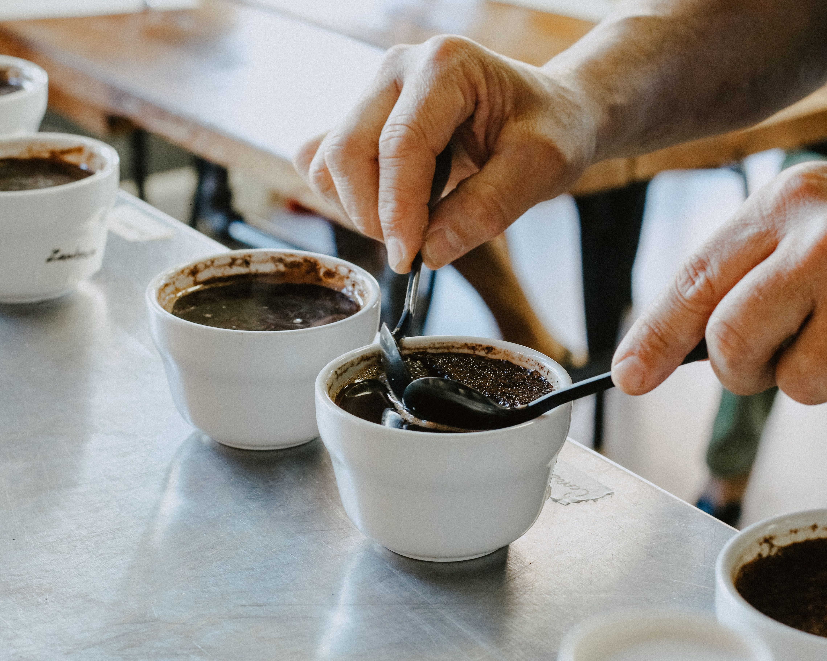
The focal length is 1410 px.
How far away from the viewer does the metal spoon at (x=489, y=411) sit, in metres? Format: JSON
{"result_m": 0.530}
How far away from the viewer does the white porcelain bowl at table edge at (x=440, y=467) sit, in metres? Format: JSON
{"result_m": 0.518}
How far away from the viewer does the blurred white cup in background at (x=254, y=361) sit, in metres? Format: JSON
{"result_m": 0.592}
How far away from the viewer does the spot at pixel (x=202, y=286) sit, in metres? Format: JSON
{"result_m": 0.660}
